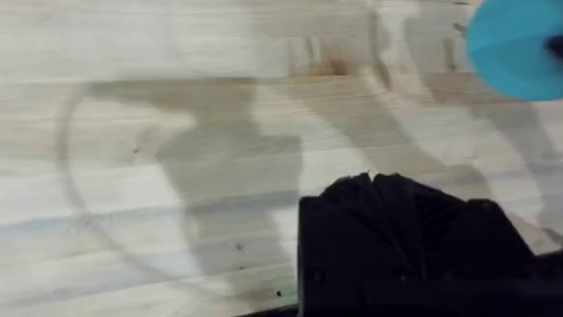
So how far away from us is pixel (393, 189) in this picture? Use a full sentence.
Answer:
Along the camera's viewing axis, pixel (393, 189) is 16.8 cm out.
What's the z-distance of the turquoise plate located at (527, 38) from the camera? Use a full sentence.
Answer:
In camera coordinates, the turquoise plate located at (527, 38) has a depth of 32.1 cm.
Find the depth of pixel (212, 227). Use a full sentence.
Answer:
Seen from the camera, pixel (212, 227) lies at a depth of 41.9 cm.
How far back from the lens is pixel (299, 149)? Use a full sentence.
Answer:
The camera's distance to pixel (299, 149) comes out to 43.5 cm.
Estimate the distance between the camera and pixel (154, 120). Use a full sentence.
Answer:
Pixel (154, 120) appears at a camera distance of 38.8 cm.
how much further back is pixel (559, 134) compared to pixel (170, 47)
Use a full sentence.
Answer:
The depth of pixel (559, 134) exceeds that of pixel (170, 47) by 15.8 cm.
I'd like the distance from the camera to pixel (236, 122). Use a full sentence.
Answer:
Relative to the camera, pixel (236, 122) sits at a depth of 41.1 cm.
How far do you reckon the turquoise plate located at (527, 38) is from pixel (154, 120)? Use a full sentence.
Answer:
As the crow flies, the turquoise plate located at (527, 38) to pixel (154, 120) is 37.8 cm.
